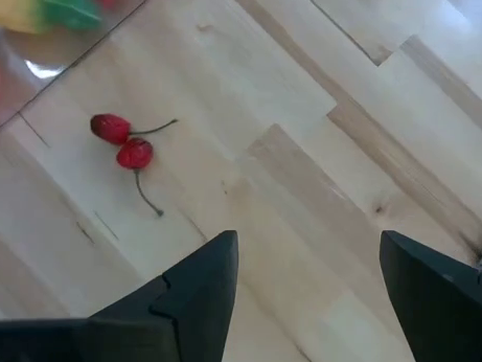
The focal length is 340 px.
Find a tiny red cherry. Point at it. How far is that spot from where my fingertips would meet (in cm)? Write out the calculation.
Where the fingertips would meet: at (318, 244), depth ~ 10.9 cm
Tiny red cherry: at (110, 127), depth ~ 21.0 cm
Forward = object depth - fingertip depth = 21.0 - 10.9 = 10.1 cm
Right of the fingertips ~ -11.9 cm
Down from the fingertips ~ -5.5 cm
Total distance = sqrt(forward**2 + right**2 + down**2) = sqrt(10.1**2 + (-11.9)**2 + (-5.5)**2) = 16.5 cm
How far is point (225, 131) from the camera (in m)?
0.234
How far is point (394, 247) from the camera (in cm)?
9.5
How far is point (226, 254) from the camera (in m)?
0.086
